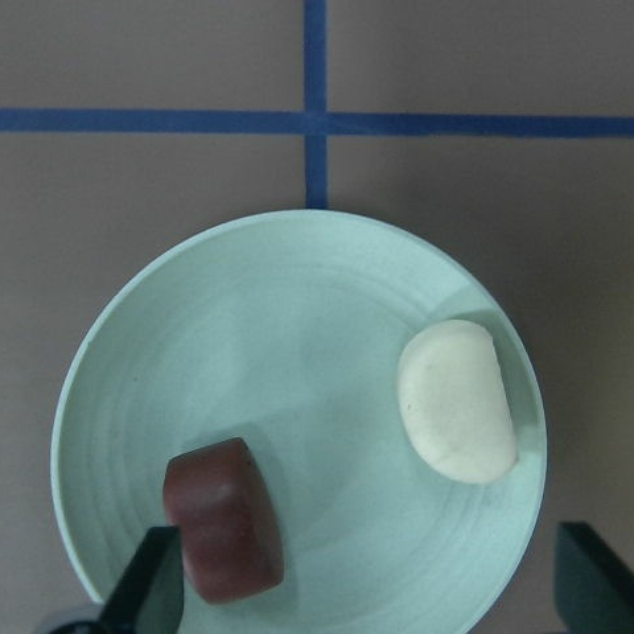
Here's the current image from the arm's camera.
Could you work out how far sideways the hand has to go to line up with the dark reddish-brown bun at x=223, y=519?
=> 47 mm left
Could you work out how far sideways the hand has to go to line up with the pale green plate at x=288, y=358?
=> 25 mm left
Could you work out how far sideways the hand has to go to line up with the cream-white bun at x=458, y=400?
=> 43 mm right
up/down in my cam frame to face the pale green plate
=> up
How far does the dark reddish-brown bun at x=223, y=519 lie from the point of view of this shot?
=> 230 mm
In the gripper's own coordinates, how far up or down is the cream-white bun at x=458, y=400 from its approach axis?
=> 18 mm up
